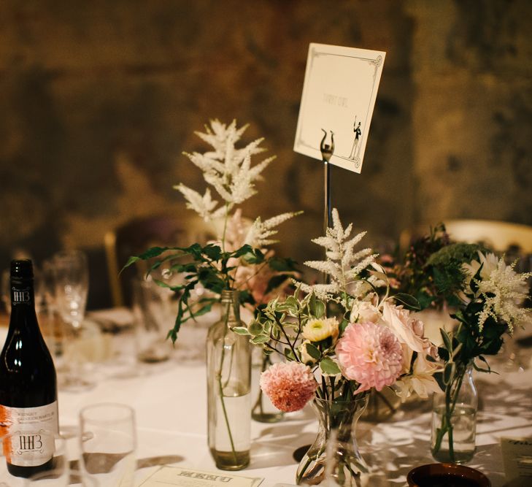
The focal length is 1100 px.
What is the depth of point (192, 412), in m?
1.71
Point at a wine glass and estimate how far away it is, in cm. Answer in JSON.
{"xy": [71, 315], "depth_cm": 190.3}
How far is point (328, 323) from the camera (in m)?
1.33
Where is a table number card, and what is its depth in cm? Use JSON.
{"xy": [338, 102], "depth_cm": 151.2}
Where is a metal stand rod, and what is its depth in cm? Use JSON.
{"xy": [327, 184], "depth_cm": 151.8}
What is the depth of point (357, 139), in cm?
146.1
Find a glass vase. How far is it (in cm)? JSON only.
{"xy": [228, 388], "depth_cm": 150.9}
